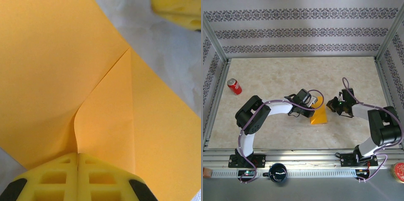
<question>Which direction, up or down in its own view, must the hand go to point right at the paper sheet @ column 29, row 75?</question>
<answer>Up</answer>
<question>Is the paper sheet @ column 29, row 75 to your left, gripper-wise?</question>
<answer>Yes</answer>
